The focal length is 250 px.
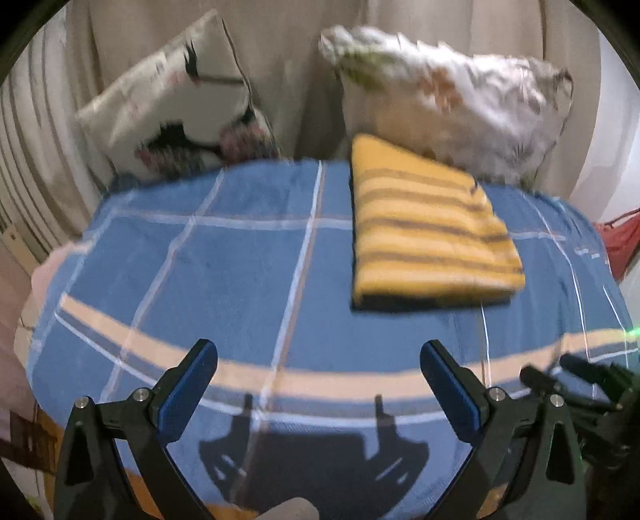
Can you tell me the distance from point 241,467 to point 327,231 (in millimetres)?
267

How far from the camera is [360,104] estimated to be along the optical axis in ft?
1.082

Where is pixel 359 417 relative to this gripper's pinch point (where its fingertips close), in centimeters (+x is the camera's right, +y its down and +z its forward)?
(3.2, 8.2, 3.9)

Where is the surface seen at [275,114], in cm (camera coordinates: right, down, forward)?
(-8.3, -29.5, 39.8)

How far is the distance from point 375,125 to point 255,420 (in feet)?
1.431

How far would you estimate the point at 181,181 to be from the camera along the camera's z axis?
1.318ft

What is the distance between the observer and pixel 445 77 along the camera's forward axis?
0.820 ft

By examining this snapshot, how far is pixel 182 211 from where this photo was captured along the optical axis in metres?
0.342

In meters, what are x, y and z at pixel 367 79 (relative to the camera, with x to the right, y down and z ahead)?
(0.073, -0.286, 0.285)

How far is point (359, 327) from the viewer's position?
22.1 centimetres

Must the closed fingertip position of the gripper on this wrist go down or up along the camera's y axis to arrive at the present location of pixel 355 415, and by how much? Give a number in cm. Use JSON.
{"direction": "down", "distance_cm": 8.1}

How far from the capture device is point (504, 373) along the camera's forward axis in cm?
17.6

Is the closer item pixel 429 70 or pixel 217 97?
pixel 429 70

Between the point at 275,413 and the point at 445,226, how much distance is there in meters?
0.237

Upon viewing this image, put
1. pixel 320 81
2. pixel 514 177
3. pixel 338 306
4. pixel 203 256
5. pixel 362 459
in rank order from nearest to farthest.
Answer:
pixel 362 459 → pixel 338 306 → pixel 203 256 → pixel 320 81 → pixel 514 177

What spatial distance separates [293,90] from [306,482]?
523 millimetres

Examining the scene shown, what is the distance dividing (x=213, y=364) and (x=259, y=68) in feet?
1.486

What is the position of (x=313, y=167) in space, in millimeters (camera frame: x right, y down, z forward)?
(-10, -178, 406)

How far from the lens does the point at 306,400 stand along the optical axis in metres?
0.180

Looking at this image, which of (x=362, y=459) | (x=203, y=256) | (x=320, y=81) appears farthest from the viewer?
(x=320, y=81)

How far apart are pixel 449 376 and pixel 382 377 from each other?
12.2 cm

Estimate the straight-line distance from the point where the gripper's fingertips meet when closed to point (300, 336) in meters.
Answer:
0.091

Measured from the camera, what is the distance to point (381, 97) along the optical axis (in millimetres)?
307

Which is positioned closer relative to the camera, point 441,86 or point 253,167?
point 441,86

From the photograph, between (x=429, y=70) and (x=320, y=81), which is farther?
(x=320, y=81)

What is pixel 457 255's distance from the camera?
0.694ft

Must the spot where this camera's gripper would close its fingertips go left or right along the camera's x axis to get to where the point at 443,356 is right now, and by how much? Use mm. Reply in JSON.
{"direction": "right", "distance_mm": 53}
